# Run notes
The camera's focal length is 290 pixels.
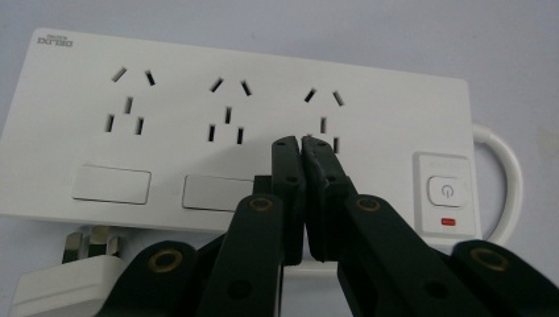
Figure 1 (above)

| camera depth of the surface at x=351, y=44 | 7 in |
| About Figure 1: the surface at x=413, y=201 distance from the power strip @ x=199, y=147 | 4 in |
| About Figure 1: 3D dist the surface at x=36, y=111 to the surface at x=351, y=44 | 7 in |
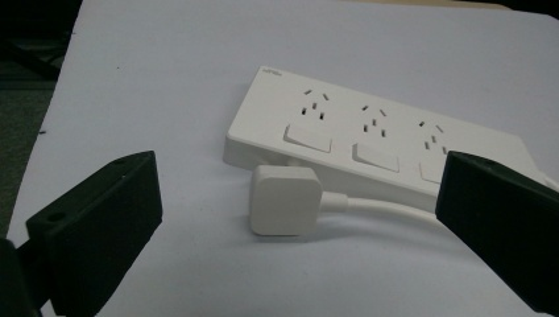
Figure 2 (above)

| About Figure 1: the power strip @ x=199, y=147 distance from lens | 5 in |
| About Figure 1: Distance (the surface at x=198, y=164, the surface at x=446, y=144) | 5 in |
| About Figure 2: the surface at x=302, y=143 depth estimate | 7 in |
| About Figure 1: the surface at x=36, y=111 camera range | 5 in |
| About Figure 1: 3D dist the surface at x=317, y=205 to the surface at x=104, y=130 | 4 in |
